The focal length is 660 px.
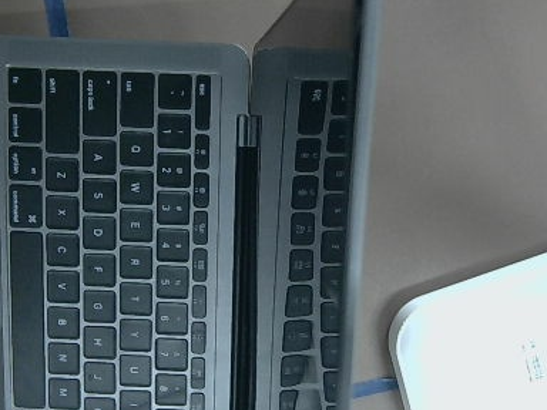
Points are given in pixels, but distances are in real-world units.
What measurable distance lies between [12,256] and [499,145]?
0.951 ft

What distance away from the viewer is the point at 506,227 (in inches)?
16.45

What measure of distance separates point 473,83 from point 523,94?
0.035 m

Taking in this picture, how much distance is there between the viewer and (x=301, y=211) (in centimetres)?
30.8

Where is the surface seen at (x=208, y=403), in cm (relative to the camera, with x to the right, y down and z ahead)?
(-3.6, 11.0, 36.5)

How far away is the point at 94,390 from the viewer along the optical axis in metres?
0.356

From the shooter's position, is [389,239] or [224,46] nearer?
[224,46]

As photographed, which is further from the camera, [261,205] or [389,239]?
[389,239]

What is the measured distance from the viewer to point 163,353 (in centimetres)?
35.8

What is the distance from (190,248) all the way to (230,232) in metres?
0.023

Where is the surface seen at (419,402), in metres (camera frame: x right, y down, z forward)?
(0.092, 0.124, 0.412)

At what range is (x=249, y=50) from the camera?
366 millimetres

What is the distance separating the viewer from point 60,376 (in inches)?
13.89

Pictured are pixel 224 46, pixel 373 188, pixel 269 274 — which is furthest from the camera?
pixel 373 188

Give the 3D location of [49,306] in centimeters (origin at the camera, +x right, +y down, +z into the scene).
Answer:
(-11.8, 5.4, 34.8)

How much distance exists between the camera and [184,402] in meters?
0.363

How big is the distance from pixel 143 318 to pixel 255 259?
68mm

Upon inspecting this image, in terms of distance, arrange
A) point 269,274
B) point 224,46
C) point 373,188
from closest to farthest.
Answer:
point 269,274
point 224,46
point 373,188

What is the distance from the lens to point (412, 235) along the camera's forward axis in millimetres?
401

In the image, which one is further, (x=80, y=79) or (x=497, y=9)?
(x=497, y=9)

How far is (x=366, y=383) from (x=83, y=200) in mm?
202

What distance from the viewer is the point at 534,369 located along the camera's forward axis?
1.412ft

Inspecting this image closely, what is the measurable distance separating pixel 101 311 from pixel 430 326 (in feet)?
0.644
